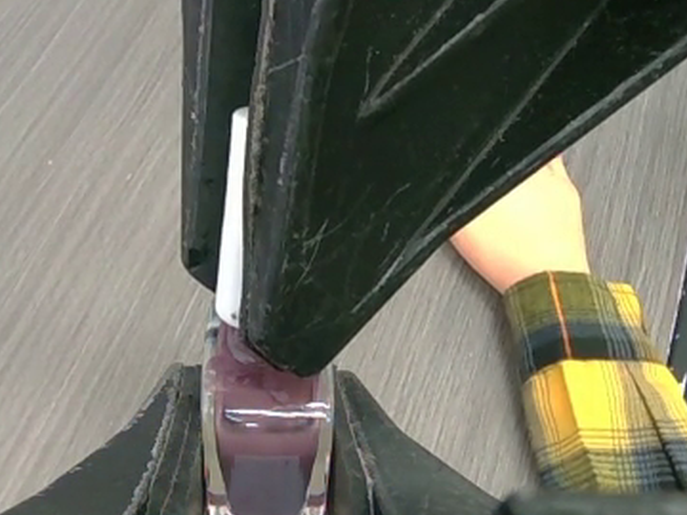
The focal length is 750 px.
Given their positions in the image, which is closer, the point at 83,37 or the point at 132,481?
the point at 132,481

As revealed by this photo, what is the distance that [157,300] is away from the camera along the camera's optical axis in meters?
0.473

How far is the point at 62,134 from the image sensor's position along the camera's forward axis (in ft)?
1.797

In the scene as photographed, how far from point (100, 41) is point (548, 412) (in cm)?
44.7

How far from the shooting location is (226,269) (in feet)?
0.348

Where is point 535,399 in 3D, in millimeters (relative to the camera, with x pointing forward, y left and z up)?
(404, -101, -76)

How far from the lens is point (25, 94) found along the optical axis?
1.870 ft

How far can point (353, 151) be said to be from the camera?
0.091 metres

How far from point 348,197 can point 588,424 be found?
1.037ft

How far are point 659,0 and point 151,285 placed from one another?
16.34 inches

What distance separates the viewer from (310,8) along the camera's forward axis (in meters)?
0.078

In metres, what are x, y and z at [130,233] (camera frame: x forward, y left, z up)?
(0.500, 0.144, 0.016)

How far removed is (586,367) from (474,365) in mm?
73

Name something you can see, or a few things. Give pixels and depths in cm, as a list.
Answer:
- purple polish bottle [266, 470]: 10.9 cm

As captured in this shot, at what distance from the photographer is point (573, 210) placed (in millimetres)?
474

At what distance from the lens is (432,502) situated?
0.263ft

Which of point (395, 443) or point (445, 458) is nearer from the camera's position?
point (395, 443)

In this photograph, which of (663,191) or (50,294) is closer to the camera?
(50,294)
